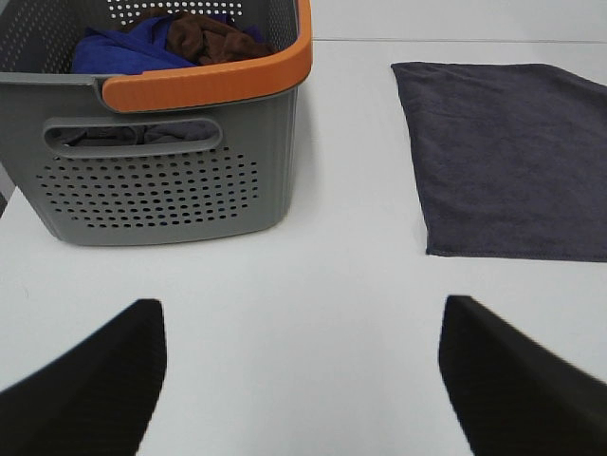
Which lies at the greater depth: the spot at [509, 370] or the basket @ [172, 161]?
As for the spot at [509, 370] and the basket @ [172, 161], the farther away is the basket @ [172, 161].
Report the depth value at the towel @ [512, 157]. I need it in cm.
The range from the camera to the towel @ [512, 157] is 54.4 centimetres.
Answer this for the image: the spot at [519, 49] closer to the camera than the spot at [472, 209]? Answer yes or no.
No.
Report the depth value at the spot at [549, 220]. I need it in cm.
The camera is separated from the spot at [549, 220] by 47.9 centimetres.
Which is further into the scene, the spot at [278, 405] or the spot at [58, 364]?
Of the two, the spot at [278, 405] and the spot at [58, 364], the farther is the spot at [278, 405].
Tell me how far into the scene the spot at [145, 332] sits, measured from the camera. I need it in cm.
The spot at [145, 332] sits 10.4 centimetres from the camera.
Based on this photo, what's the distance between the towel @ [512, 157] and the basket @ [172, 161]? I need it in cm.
The towel @ [512, 157] and the basket @ [172, 161] sit about 39.0 centimetres from each other.
